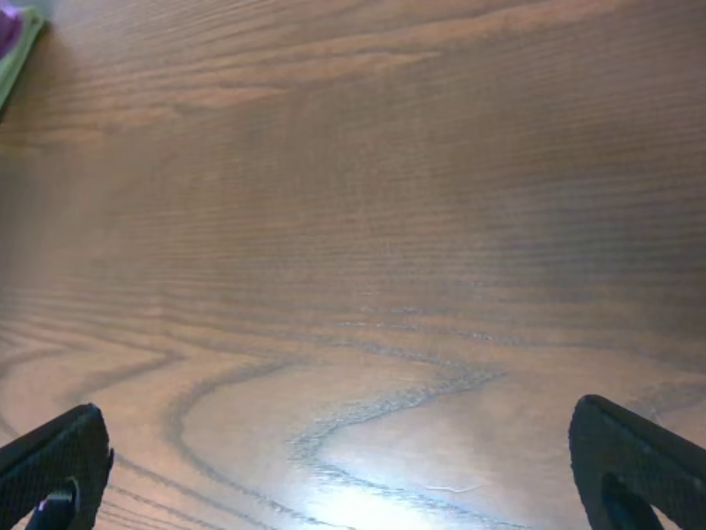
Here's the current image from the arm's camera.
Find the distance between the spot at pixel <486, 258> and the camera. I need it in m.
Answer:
0.240 m
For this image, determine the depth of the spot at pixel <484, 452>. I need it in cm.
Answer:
21.9 cm
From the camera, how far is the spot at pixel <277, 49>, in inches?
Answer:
13.1 in
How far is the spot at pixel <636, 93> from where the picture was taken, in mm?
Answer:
230 mm
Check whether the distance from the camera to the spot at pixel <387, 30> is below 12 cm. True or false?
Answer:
False
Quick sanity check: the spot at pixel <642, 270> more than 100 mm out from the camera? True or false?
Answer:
True
